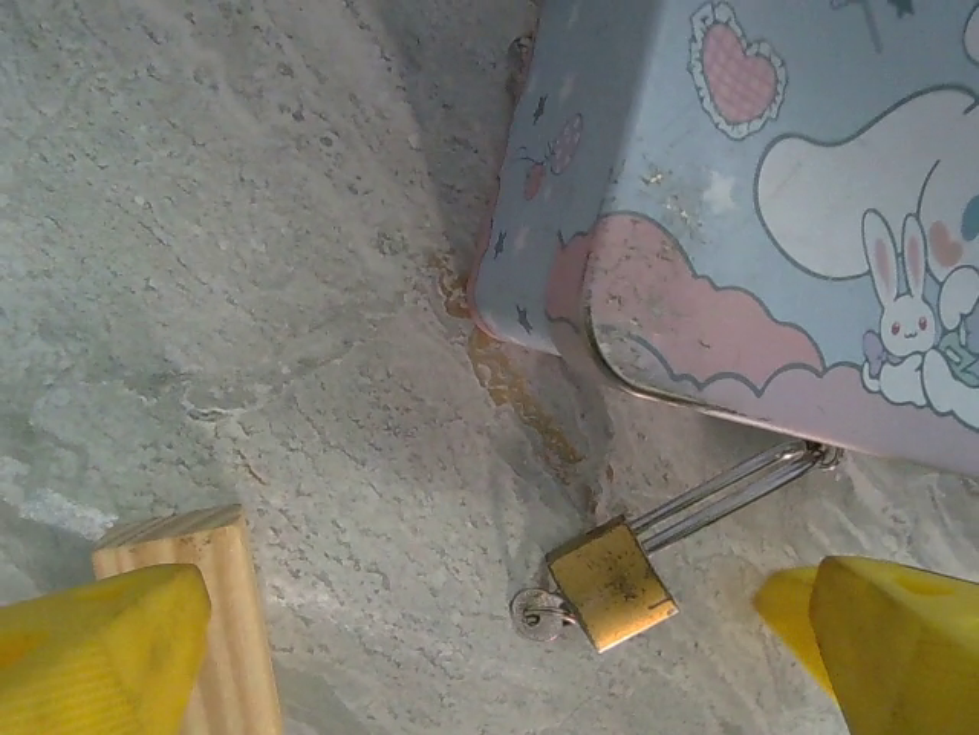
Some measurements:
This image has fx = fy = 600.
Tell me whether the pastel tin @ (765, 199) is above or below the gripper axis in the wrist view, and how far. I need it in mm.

55 millimetres up.

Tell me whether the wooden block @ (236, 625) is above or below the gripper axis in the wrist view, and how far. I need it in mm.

39 millimetres down.

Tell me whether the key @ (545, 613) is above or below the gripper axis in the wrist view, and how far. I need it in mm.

67 millimetres down.

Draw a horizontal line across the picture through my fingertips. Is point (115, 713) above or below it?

Below.

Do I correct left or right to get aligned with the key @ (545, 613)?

Right.

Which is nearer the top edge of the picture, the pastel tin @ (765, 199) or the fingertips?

The pastel tin @ (765, 199).

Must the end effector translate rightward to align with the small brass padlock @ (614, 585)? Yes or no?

Yes.

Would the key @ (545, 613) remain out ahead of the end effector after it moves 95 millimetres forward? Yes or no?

No.

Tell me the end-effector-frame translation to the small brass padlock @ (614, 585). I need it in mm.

32 millimetres right; 52 millimetres down; 51 millimetres forward.

